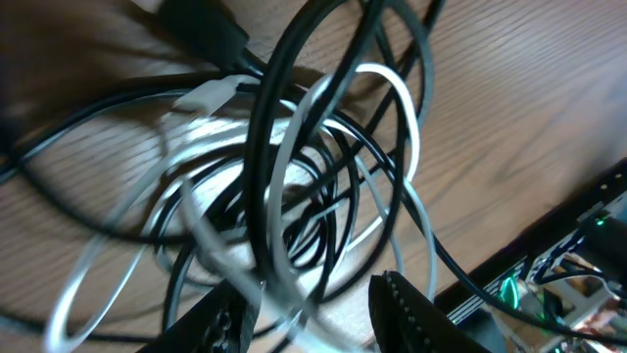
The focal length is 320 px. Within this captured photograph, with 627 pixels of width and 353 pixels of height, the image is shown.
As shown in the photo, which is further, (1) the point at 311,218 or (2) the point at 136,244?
(1) the point at 311,218

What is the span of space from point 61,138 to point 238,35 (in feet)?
0.213

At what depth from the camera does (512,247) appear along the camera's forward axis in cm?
39.0

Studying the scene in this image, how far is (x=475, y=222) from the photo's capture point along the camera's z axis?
29.8 centimetres

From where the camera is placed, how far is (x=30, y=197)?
0.105 metres

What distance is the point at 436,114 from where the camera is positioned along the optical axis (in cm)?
18.2

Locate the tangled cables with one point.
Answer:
(293,147)

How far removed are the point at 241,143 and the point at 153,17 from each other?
0.177 ft

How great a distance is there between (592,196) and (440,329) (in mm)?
483

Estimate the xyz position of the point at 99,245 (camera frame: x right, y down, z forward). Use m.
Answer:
(-0.086, 0.027, 0.126)

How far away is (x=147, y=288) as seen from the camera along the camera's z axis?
0.151 meters

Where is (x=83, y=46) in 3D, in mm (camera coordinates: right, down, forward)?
(-66, -37, 90)

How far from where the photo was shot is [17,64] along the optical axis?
0.280 ft

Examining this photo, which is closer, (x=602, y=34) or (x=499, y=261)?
(x=602, y=34)

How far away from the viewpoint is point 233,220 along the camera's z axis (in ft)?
0.459

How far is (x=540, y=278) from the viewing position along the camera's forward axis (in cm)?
40.9

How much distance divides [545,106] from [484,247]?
17.3 centimetres

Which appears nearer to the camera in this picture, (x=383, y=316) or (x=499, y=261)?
(x=383, y=316)
